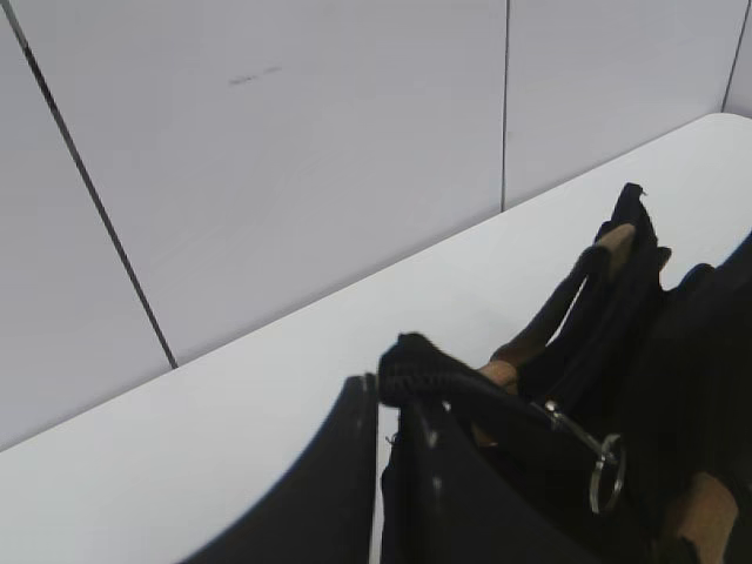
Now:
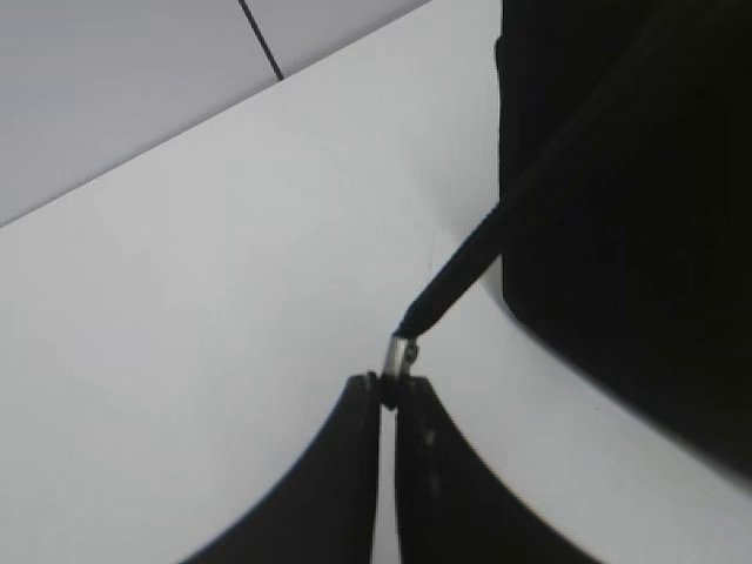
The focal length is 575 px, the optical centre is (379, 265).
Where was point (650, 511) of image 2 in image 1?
out of view
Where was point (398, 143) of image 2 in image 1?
[284, 442]
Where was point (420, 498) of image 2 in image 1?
on the gripper
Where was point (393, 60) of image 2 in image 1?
[282, 356]
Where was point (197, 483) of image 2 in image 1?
out of view
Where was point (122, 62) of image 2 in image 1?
[22, 357]
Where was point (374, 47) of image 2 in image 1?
[266, 341]
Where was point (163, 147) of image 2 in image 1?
[46, 428]
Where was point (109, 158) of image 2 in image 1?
out of view
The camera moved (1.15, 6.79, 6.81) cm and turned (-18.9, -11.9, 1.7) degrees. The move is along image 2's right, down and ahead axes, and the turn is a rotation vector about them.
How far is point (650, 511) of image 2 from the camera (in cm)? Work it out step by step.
In image 1: out of view, so can't triangulate
Estimated depth ≈ 23.6 cm
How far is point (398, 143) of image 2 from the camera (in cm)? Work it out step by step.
In image 1: (284, 442)
Lens distortion: small
Without the rotation = (284, 442) rotated by (18.9, 11.9, -1.7) degrees = (409, 246)
Disparity in y = 246 - 143 = 103 px
Pixels from centre = 246 - 265 = -19 px
Depth = (focal length * move down - pixels from centre * move ahead) / disparity = (575 * 6.79 - (-19) * 6.81) / 103 = (3904.25 - (-129.39)) / 103 = 4033.64 / 103 = 39.2 cm
